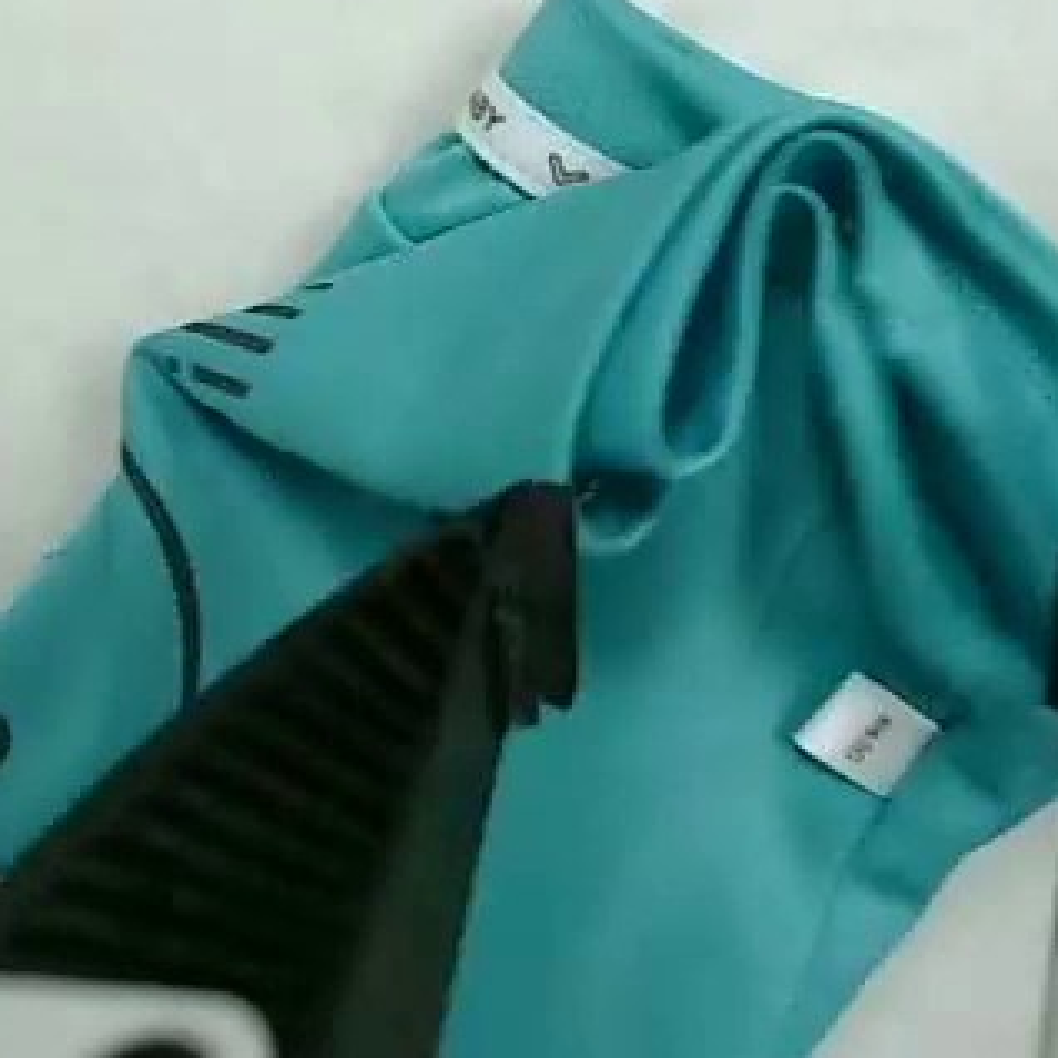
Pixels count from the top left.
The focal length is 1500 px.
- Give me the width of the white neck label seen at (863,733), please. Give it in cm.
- 1.6 cm
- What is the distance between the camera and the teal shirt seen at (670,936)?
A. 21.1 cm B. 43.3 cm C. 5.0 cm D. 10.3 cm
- A.
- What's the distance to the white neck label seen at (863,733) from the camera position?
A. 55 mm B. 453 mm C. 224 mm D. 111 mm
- C.
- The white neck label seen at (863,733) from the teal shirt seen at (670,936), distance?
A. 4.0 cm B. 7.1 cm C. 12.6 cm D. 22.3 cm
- A.
